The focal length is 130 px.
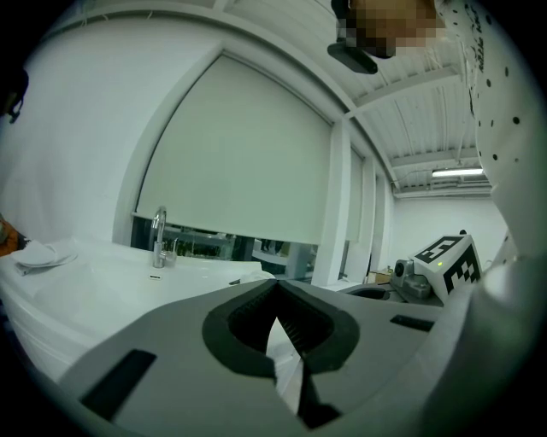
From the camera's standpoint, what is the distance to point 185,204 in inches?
27.01

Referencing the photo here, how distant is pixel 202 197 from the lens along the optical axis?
2.436 feet

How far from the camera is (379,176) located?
2361 millimetres

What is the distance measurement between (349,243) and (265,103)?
2362 millimetres

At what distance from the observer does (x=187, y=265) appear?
0.523 meters

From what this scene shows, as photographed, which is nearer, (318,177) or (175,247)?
(175,247)

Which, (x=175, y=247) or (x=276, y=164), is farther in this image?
(x=276, y=164)

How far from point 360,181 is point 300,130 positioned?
152.8cm

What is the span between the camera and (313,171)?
127.1 cm

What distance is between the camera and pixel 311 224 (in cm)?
127.8

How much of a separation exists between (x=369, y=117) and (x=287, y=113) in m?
1.438

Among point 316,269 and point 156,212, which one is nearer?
point 156,212

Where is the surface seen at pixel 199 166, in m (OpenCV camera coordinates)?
(-0.469, -0.313, 0.718)

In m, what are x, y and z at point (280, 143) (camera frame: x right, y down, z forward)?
(0.060, -0.639, 1.042)

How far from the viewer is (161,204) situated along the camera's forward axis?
611 millimetres

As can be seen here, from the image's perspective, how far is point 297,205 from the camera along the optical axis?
1167 millimetres

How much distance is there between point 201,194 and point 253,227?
16.75 inches
